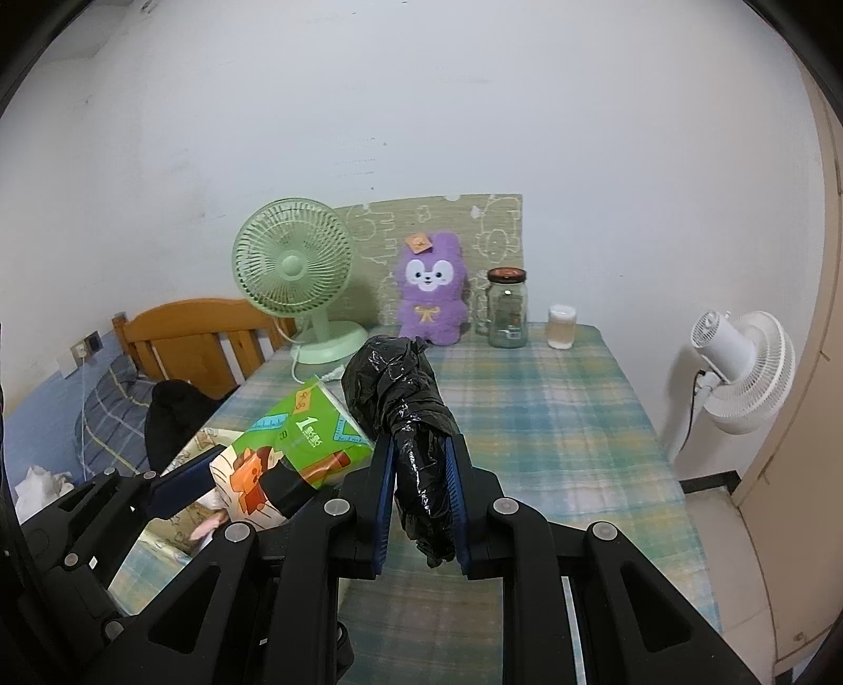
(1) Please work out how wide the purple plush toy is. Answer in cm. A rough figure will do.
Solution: The purple plush toy has a width of 12 cm.
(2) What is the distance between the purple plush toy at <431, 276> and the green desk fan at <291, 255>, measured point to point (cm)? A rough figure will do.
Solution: The green desk fan at <291, 255> lies at a distance from the purple plush toy at <431, 276> of about 26 cm.
